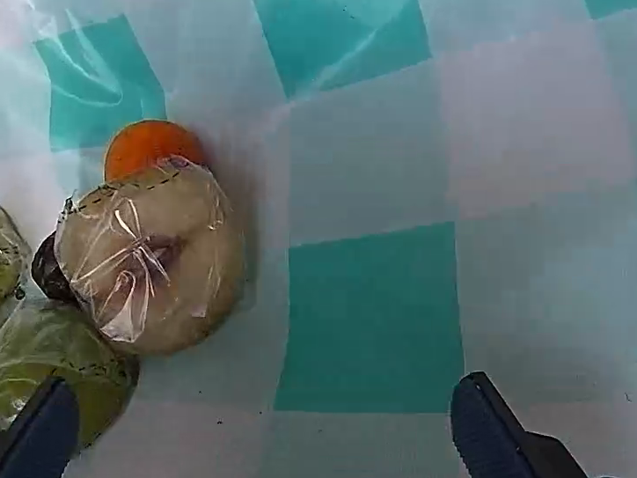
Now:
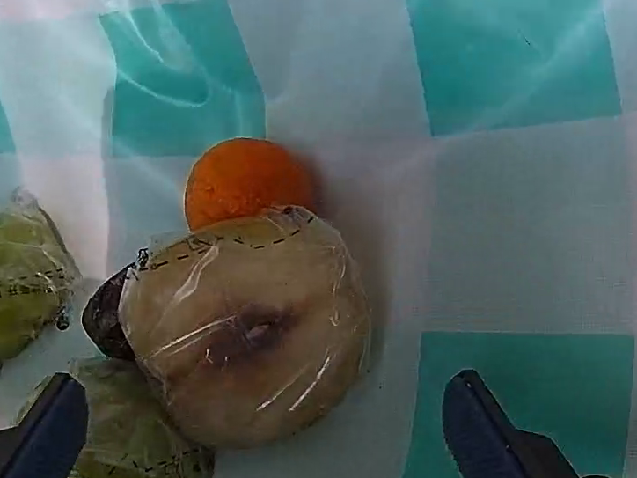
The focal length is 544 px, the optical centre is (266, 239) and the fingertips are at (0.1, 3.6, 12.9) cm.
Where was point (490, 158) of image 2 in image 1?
[332, 110]
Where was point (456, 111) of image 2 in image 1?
[303, 78]
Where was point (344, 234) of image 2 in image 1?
[217, 175]
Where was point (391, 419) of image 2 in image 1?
[269, 317]
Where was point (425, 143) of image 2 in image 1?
[282, 106]
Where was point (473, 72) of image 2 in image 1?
[313, 47]
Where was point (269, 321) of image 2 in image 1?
[166, 245]
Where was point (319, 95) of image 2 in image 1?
[202, 83]
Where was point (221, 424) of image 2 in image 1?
[137, 333]
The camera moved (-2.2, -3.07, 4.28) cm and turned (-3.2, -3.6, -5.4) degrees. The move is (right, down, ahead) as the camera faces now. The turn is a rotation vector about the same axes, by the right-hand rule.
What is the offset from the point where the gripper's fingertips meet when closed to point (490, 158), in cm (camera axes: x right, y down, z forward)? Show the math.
Match in image 1: (332, 110)
Lens distortion: too large to triangulate
Depth ≈ 13.9 cm
Right of the camera ≈ 6.1 cm
Down from the camera ≈ -2.2 cm
Offset = (right, down, depth) − fingertips = (6.1, -2.2, 13.9) − (0.1, 3.6, 12.9) = (6.0, -5.8, 1.0) cm
Would the fingertips close on that exact spot? no
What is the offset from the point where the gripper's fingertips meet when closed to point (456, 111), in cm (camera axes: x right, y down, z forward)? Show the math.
Match in image 1: (303, 78)
Lens distortion: too large to triangulate
Depth ≈ 14.2 cm
Right of the camera ≈ 5.3 cm
Down from the camera ≈ -3.6 cm
Offset = (right, down, depth) − fingertips = (5.3, -3.6, 14.2) − (0.1, 3.6, 12.9) = (5.2, -7.2, 1.3) cm
Would the fingertips close on that exact spot? no
